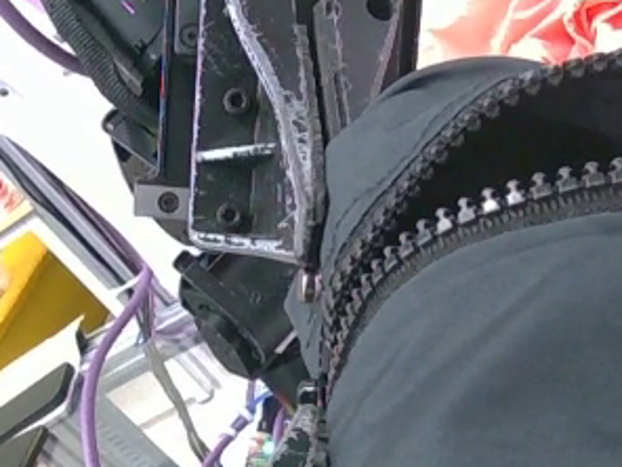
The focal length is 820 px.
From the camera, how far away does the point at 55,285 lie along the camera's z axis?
2915mm

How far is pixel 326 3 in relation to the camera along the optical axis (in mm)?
207

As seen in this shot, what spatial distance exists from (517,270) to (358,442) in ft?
0.089

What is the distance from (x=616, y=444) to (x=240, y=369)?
17.05 inches

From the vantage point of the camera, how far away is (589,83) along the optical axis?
0.114m

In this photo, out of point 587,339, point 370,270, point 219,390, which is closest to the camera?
point 587,339

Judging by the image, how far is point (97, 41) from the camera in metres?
0.310

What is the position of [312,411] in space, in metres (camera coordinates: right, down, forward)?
(0.000, 0.030, 0.135)

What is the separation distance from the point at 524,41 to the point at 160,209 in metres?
0.517

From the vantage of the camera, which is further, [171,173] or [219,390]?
[219,390]

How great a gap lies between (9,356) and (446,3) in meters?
2.185

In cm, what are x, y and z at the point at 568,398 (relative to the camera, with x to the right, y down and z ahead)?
(2.6, 1.6, 7.9)

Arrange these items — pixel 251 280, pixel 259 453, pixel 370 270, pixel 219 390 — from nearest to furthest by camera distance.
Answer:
pixel 370 270
pixel 251 280
pixel 259 453
pixel 219 390

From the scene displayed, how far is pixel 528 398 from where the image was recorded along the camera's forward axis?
0.262 feet

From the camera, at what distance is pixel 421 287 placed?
101 mm

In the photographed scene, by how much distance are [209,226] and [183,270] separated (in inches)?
10.43

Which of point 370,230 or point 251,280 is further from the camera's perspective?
point 251,280

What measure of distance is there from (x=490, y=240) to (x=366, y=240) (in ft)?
0.066

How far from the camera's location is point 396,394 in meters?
0.091

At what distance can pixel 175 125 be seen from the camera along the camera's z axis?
9.41 inches

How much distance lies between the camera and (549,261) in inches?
3.66

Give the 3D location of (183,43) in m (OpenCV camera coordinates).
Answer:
(-0.035, -0.052, 0.234)

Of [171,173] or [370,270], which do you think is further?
[171,173]
